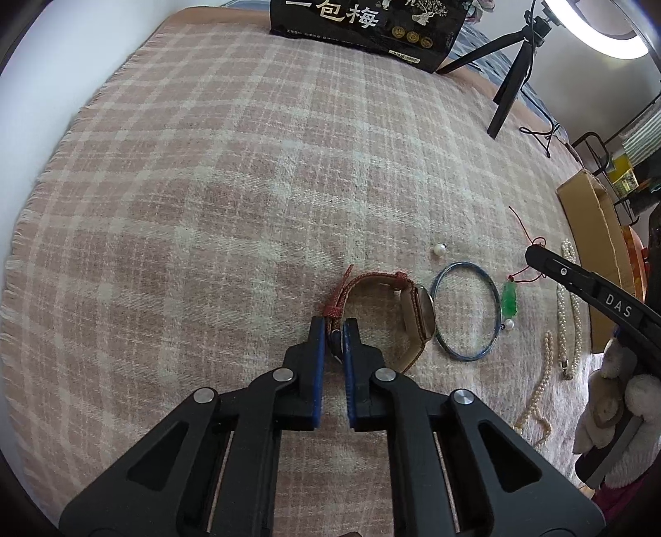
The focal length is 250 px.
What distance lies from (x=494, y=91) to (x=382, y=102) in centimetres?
32.4

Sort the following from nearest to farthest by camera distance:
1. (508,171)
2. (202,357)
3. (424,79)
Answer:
(202,357) → (508,171) → (424,79)

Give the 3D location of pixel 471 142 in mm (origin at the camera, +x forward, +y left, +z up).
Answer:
(223, -151, 128)

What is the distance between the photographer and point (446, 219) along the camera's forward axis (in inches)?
6.87

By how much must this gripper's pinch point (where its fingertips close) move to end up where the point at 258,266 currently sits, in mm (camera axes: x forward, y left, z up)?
(0, 38, 32)

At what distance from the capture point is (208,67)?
0.174m

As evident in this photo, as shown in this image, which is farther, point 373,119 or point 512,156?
point 512,156

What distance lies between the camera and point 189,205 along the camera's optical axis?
13.0cm

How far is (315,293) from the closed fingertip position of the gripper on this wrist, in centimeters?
1.9

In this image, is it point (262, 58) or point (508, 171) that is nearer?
point (262, 58)

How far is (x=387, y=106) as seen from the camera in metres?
0.204

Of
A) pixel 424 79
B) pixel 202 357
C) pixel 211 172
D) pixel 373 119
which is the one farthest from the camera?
pixel 424 79

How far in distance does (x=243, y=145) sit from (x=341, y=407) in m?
0.171

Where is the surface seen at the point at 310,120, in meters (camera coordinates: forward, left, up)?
(0.174, 0.016, 0.107)

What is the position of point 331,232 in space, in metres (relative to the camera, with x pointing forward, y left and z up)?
(0.148, 0.000, 0.017)

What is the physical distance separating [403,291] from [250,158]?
0.411 ft

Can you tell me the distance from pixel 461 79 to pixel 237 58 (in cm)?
33.2

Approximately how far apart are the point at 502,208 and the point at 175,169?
274 mm

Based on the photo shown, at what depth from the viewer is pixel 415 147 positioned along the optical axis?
0.629ft

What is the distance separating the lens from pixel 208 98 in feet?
0.524

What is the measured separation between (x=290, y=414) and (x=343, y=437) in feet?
0.244

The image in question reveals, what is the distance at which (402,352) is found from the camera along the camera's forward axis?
0.446 ft

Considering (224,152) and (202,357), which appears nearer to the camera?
(202,357)

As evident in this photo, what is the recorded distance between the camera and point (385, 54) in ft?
0.806

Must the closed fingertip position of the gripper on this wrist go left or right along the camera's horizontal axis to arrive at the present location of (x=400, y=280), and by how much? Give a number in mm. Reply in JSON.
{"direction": "right", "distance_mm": 39}

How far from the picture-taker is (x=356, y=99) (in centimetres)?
19.7

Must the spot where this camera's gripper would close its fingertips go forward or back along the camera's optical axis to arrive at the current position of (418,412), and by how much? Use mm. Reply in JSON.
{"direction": "back", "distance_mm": 74}
